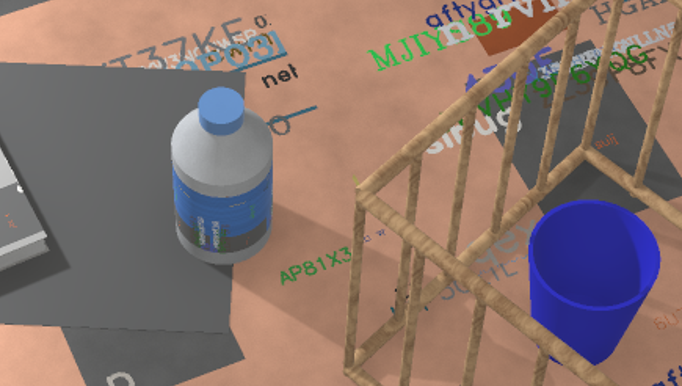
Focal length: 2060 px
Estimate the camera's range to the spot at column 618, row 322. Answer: roughly 134 centimeters
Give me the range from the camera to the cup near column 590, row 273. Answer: roughly 141 centimeters
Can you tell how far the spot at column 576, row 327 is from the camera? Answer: roughly 134 centimeters
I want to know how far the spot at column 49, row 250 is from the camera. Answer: roughly 144 centimeters
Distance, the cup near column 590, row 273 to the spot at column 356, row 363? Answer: roughly 17 centimeters
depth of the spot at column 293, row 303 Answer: roughly 142 centimeters
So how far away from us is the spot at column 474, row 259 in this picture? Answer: roughly 144 centimeters
